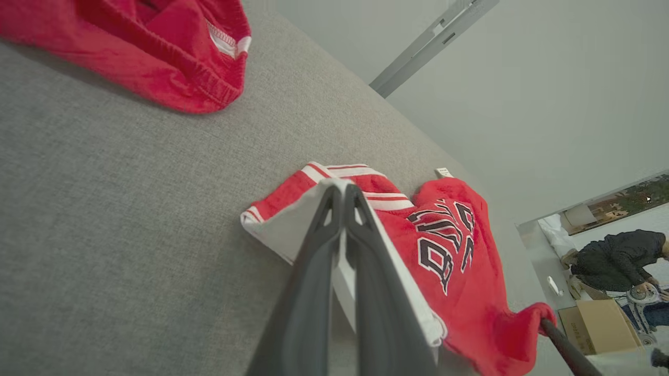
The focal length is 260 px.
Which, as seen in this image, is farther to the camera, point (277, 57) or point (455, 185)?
point (455, 185)

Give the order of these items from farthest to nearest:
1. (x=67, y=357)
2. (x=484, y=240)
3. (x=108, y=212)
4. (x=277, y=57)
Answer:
(x=484, y=240) → (x=277, y=57) → (x=108, y=212) → (x=67, y=357)

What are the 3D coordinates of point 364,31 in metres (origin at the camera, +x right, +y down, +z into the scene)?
(0.079, -0.387, 0.658)

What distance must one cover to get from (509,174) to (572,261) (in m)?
2.20

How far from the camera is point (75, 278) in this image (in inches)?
4.66

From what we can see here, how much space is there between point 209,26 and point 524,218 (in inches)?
58.41

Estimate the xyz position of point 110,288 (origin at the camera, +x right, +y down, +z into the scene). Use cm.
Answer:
(-11.6, 5.6, 12.6)

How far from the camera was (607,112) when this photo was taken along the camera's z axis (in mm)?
782

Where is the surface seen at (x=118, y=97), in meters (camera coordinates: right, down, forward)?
(-0.141, -0.054, 0.161)

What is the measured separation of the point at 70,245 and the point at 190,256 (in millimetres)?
57

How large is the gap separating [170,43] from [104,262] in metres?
0.14

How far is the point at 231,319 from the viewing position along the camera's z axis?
0.509ft

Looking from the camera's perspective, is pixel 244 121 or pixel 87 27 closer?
pixel 87 27

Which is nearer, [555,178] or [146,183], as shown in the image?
[146,183]

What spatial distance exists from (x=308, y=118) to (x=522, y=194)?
1.20 metres

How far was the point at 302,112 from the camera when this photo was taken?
0.27 metres

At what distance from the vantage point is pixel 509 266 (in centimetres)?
47.5

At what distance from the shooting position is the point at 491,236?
0.41 meters

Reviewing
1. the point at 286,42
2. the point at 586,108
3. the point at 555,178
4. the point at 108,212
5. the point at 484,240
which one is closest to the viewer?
the point at 108,212

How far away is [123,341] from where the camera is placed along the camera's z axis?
0.12 meters

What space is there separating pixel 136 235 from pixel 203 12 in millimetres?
192

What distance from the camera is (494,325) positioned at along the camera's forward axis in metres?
0.30

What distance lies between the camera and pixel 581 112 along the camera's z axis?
790 millimetres
